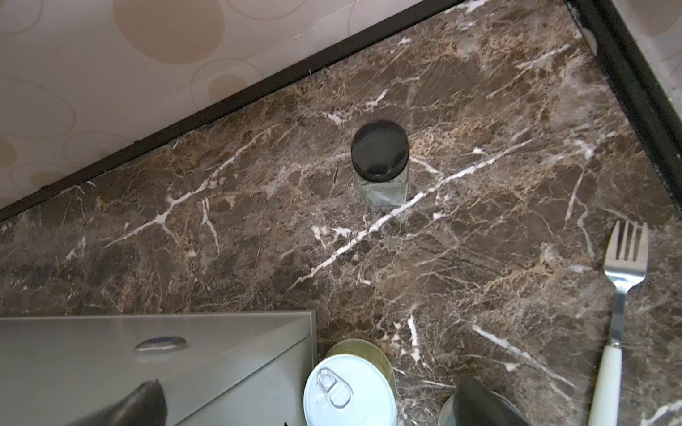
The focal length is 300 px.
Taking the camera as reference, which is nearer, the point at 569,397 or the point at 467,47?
the point at 569,397

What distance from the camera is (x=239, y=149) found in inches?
14.47

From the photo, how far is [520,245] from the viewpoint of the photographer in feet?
0.968

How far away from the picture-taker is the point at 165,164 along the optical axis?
38.6 cm

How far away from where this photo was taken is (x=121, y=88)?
34.7 centimetres

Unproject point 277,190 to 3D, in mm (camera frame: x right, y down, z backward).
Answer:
(-77, -24, -349)

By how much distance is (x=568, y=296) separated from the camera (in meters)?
0.282

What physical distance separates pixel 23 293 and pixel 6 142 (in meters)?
0.206

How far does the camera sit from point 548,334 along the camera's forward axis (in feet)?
0.915

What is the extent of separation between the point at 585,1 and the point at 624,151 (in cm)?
15.9

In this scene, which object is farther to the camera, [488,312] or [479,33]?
[479,33]

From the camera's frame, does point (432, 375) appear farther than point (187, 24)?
No

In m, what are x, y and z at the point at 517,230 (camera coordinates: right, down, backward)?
(0.160, 0.016, -0.298)

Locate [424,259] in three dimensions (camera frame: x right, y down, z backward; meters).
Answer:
(0.080, 0.044, -0.307)

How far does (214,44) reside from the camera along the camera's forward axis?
1.112ft

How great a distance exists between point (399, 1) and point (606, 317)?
36.0 centimetres

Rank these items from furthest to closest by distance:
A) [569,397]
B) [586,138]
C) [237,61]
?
[237,61]
[586,138]
[569,397]

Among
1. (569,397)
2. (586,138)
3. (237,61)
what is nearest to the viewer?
(569,397)

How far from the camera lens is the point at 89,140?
39.9 cm

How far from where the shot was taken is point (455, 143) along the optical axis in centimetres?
32.2

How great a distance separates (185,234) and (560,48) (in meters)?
0.444

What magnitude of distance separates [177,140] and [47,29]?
157mm
